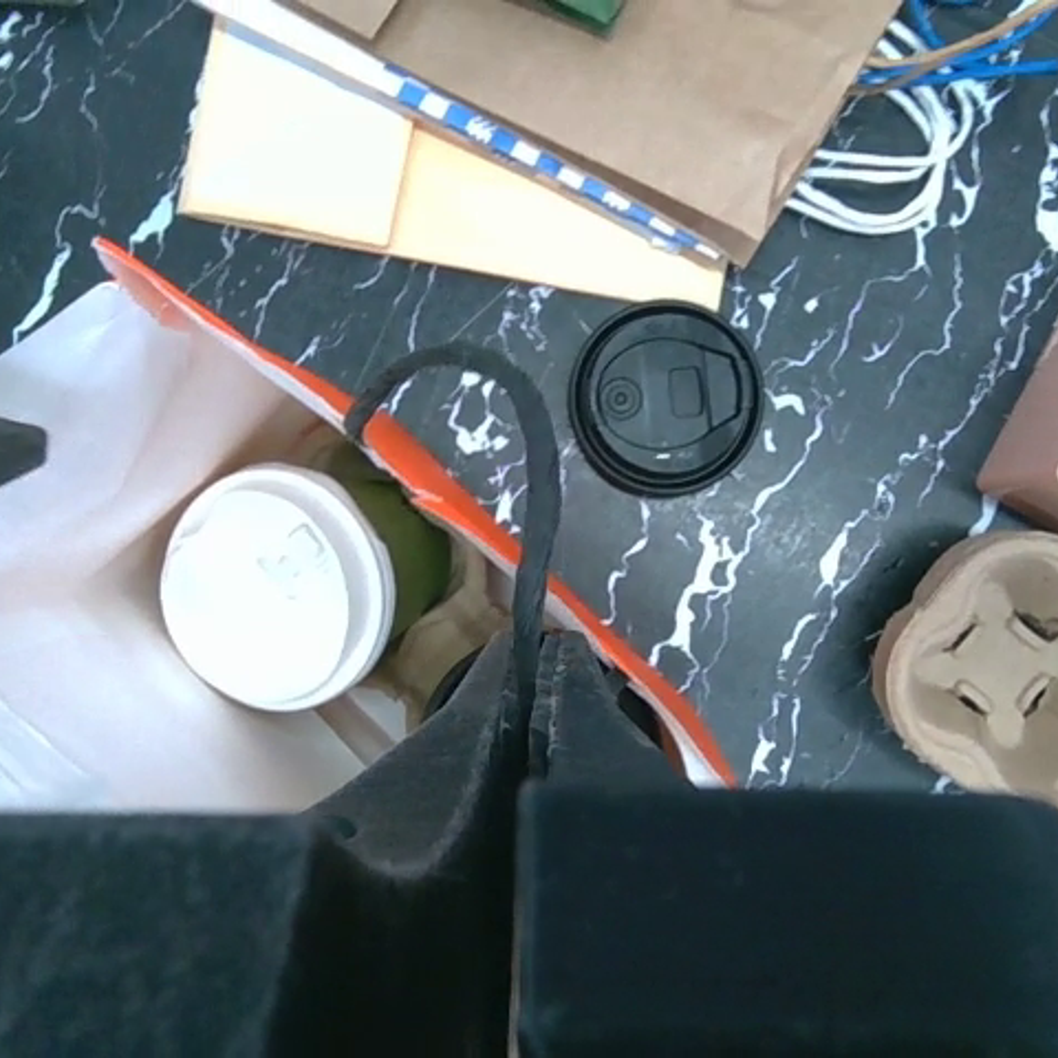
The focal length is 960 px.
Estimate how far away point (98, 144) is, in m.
0.47
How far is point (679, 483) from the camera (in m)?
0.44
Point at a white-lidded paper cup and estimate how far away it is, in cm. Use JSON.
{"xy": [276, 563], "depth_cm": 33.6}
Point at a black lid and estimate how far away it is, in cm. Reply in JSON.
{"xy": [664, 380], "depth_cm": 42.3}
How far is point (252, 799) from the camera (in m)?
0.33
